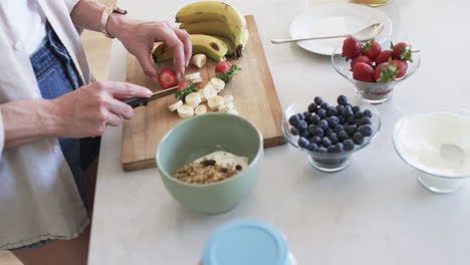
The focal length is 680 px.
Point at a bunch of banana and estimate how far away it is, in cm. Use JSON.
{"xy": [198, 47], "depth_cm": 112.4}
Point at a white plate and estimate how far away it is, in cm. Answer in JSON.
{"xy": [335, 25], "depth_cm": 117.8}
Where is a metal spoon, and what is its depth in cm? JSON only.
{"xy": [359, 35], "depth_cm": 111.9}
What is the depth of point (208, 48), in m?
1.11
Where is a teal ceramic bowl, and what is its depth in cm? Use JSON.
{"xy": [206, 144], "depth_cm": 93.1}
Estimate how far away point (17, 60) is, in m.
0.94
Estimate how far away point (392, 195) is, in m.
0.87
